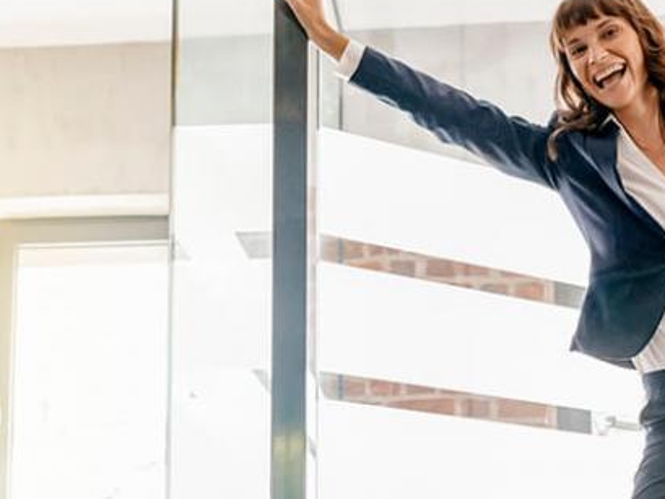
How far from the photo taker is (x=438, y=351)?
2837 millimetres

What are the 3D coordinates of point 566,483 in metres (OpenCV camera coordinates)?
(0.35, 0.35, 2.88)

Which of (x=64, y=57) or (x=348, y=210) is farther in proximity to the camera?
(x=64, y=57)

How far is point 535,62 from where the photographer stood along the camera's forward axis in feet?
9.49

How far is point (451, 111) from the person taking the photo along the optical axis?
99.7 inches

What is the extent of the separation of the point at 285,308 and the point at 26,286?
4.53 metres

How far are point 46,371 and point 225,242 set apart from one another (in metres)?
4.09

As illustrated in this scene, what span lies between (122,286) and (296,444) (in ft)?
14.8

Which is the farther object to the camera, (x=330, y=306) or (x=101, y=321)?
(x=101, y=321)

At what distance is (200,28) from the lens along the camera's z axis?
2777mm

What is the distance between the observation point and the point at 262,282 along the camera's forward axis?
269cm

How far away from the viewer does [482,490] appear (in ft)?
9.25

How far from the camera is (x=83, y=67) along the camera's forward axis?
22.3 feet

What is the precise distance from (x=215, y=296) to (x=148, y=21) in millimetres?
4081

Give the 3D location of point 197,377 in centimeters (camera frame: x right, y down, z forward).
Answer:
(-19, 18, 266)

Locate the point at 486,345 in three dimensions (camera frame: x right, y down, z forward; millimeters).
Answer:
(231, 144, 2865)

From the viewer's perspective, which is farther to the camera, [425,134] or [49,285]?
[49,285]

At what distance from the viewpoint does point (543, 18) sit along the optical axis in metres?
2.94

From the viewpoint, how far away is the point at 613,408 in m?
2.89

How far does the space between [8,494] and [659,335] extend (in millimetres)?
4594

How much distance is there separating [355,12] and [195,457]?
2.35ft
